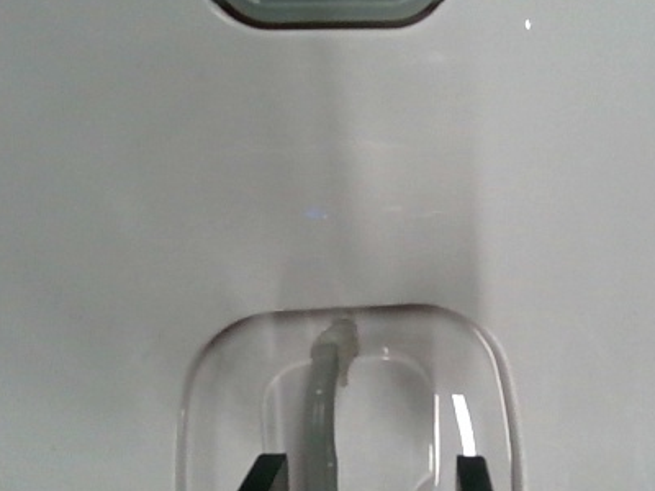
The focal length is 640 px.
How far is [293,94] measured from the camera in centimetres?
16.7

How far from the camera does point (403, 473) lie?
176 millimetres

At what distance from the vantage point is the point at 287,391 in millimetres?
175

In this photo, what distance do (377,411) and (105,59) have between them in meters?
0.115

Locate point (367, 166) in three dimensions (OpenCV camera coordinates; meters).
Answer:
(0.011, -0.021, 0.168)

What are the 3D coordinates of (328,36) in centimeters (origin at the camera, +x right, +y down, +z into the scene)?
(0.1, -5.3, 16.5)

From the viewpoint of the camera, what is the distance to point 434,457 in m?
0.177

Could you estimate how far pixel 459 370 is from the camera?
173 mm

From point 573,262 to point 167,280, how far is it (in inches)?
4.32

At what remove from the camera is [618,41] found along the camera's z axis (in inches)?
6.45

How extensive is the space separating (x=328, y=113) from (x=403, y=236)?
0.123 ft

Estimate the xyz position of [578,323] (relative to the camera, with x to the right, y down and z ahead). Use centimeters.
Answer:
(7.1, 2.2, 17.0)

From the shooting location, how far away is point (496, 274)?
0.170 m

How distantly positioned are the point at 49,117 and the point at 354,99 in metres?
0.076

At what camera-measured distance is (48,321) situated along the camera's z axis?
0.573 ft

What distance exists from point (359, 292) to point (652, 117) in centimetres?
9.3

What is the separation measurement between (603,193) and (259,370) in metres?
0.106

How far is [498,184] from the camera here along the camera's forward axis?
168 mm
